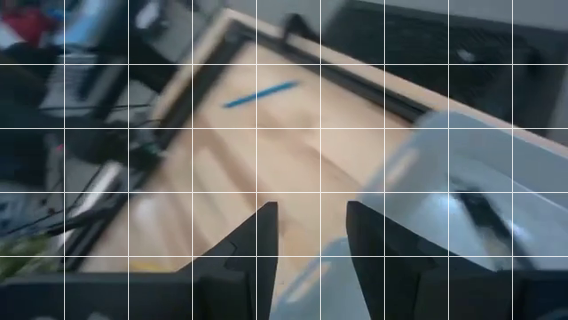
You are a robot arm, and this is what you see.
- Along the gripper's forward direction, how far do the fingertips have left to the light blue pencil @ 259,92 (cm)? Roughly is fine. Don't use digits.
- forty-four centimetres
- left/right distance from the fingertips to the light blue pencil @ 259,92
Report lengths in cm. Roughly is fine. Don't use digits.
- left by six centimetres
